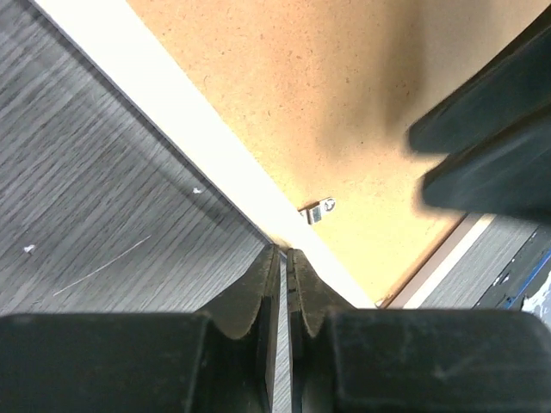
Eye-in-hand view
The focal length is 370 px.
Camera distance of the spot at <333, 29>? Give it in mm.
131 millimeters
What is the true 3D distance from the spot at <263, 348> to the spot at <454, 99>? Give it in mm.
122 millimeters
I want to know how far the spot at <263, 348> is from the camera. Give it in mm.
76 millimeters
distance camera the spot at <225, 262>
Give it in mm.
160 millimeters
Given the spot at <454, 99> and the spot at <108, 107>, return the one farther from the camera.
The spot at <454, 99>
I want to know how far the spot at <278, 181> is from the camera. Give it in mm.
147 millimeters
